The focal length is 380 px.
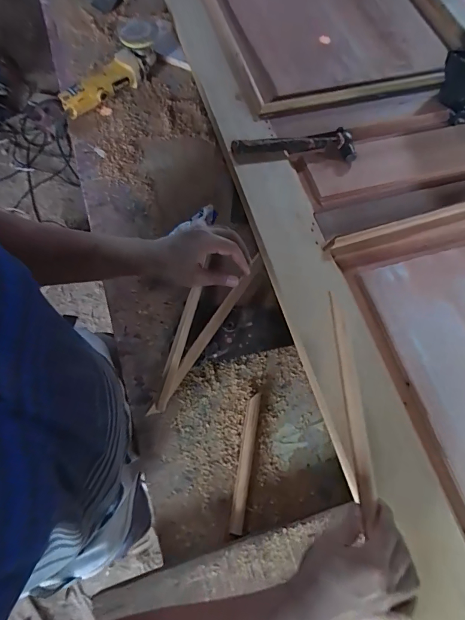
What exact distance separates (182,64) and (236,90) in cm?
29.3

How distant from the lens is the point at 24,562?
0.271 m

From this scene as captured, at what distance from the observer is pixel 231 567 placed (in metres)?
0.530

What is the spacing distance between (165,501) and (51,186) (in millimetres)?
1944

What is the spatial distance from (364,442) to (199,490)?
280mm

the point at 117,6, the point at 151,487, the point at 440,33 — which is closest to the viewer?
the point at 151,487

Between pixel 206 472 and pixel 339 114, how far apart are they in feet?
2.547

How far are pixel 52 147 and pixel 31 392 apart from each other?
2228mm

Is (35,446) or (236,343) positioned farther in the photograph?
(236,343)

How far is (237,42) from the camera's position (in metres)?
0.894

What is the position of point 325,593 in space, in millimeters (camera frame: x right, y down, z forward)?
(95, 289, 383)

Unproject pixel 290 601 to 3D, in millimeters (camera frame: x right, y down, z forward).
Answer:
(59, 294, 380)

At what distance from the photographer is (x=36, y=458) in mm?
290

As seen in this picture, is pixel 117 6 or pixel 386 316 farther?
pixel 117 6

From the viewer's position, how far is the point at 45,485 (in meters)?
0.299

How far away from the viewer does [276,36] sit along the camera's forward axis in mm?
1023

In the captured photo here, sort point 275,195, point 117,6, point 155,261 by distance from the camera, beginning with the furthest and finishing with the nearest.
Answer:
point 117,6 → point 275,195 → point 155,261

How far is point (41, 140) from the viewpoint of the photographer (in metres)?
2.128

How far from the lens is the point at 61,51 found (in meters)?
1.054

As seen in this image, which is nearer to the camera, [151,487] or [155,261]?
[155,261]

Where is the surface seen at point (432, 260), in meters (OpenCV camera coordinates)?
(0.359, -0.090, 0.675)

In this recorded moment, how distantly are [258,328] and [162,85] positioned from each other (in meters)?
0.743

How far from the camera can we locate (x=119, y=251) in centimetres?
51.4
